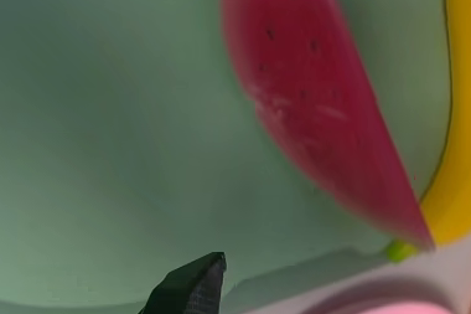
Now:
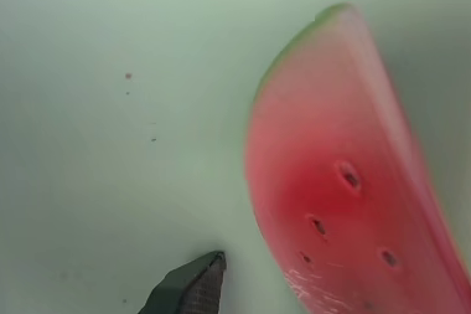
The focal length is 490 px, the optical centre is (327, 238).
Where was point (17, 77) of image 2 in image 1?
out of view
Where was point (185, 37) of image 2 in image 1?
out of view
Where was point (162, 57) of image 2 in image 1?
out of view
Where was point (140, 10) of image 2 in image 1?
out of view
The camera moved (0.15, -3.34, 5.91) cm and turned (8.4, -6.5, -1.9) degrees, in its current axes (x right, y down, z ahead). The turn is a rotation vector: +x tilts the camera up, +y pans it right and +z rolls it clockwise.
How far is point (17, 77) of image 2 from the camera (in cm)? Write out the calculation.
In image 1: out of view, so can't triangulate
Depth by eye: about 9.7 cm
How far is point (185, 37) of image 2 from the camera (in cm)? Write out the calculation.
In image 1: out of view, so can't triangulate
Depth by eye: about 10.4 cm
